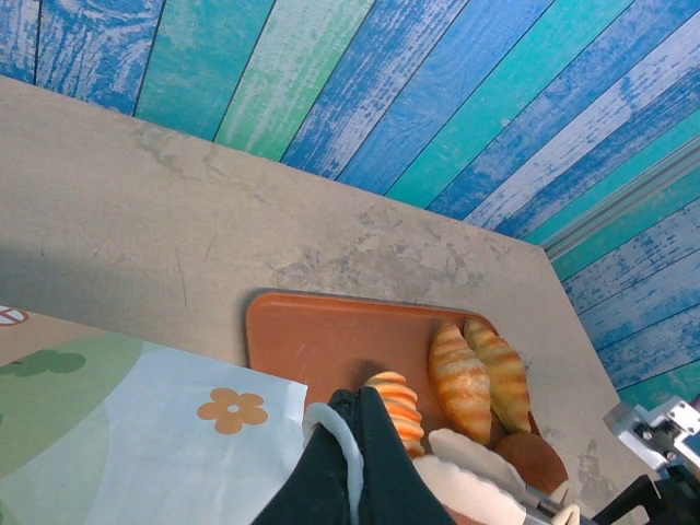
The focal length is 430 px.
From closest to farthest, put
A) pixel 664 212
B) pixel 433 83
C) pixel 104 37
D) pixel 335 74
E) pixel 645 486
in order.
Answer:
pixel 645 486, pixel 104 37, pixel 335 74, pixel 433 83, pixel 664 212

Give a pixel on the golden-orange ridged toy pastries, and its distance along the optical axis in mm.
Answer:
(459, 377), 472 mm

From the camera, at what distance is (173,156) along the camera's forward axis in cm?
47.6

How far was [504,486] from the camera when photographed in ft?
1.220

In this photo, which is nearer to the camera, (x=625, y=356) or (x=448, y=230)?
(x=448, y=230)

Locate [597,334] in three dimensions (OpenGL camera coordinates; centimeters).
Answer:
(48.9, -14.1, -84.3)

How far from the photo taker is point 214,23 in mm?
437

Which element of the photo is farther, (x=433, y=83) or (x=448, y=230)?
(x=448, y=230)

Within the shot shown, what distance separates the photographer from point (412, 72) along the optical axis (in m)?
0.533

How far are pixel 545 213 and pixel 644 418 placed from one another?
608mm

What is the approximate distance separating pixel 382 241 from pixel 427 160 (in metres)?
0.159

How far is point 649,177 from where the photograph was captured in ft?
2.602

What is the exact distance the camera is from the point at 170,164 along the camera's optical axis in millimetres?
468

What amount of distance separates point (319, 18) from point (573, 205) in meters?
0.633

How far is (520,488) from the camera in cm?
36.7

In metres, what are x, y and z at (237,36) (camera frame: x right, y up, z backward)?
(-0.122, 0.242, -0.453)

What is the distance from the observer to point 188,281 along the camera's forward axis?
402 millimetres

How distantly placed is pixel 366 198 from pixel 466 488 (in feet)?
1.375
